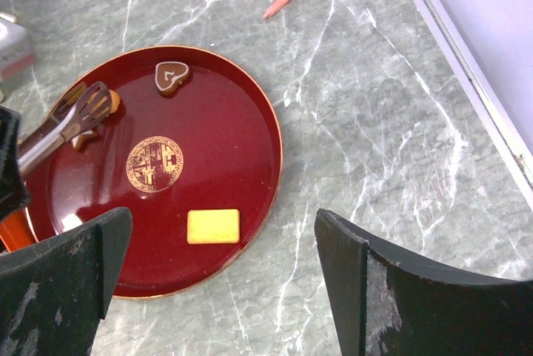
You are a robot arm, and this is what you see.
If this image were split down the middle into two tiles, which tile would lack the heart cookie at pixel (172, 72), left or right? right
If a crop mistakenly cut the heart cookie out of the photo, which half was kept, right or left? right
